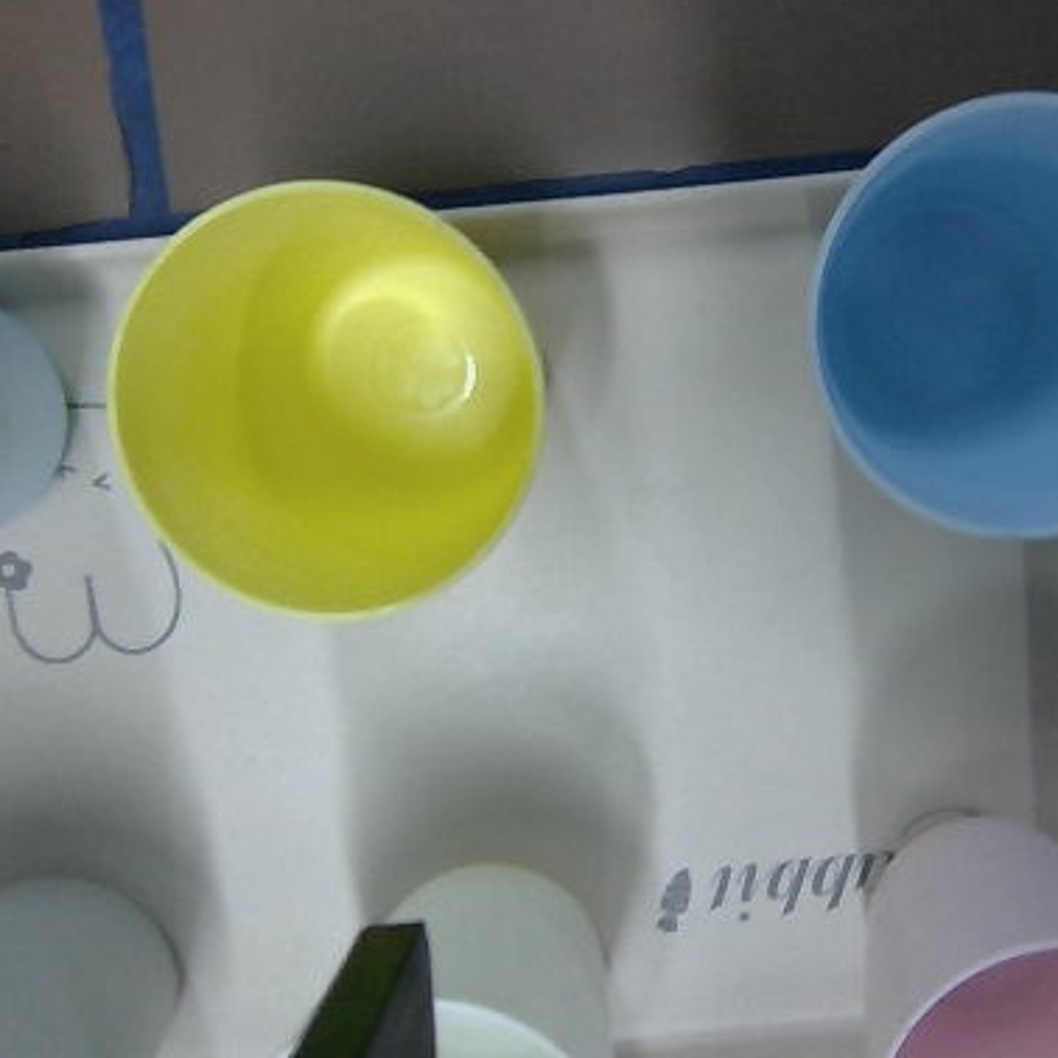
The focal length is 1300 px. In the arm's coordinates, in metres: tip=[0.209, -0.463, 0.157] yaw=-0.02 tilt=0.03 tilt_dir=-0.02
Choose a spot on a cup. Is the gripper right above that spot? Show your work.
Cup: at (1025, 292)
Where the gripper would land: (756, 640)
Gap right in the picture ~ 0.065 m
Gap up in the picture ~ 0.083 m
Picture right, in the arm's axes = (cos(yaw), sin(yaw)) = (cos(-0.02), sin(-0.02)) = (1.000, -0.020)
Picture up, in the arm's axes = (-sin(yaw), cos(yaw)) = (0.020, 1.000)
Move = gap right * picture right + gap up * picture up = 0.065 * (1.000, -0.020) + 0.083 * (0.020, 1.000) = (0.067, 0.082) m
New position = tip + move = (0.209, -0.463) + (0.067, 0.082) = (0.276, -0.381) m
Length of the move = sqrt(0.067**2 + 0.082**2) = 0.106 m
Lined up (within 0.02 m)? 0.106 >= 0.02, so no
